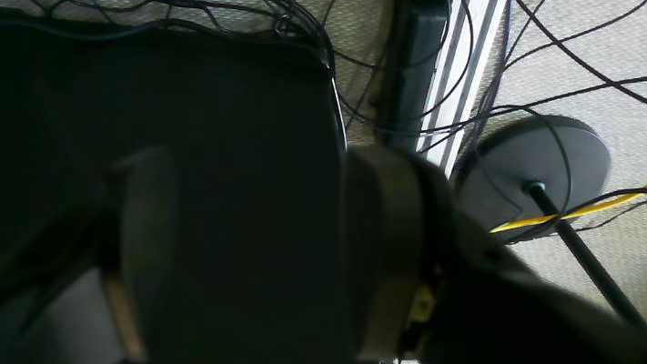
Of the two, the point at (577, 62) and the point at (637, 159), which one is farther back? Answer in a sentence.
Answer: Checking the point at (577, 62) against the point at (637, 159), the farther from the camera turns out to be the point at (637, 159).
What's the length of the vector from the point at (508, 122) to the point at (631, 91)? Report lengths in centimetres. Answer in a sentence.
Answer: The real-world distance between the point at (508, 122) and the point at (631, 91) is approximately 17.1 centimetres.
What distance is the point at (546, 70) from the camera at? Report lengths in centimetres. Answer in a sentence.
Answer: The point at (546, 70) sits 72.6 centimetres from the camera.
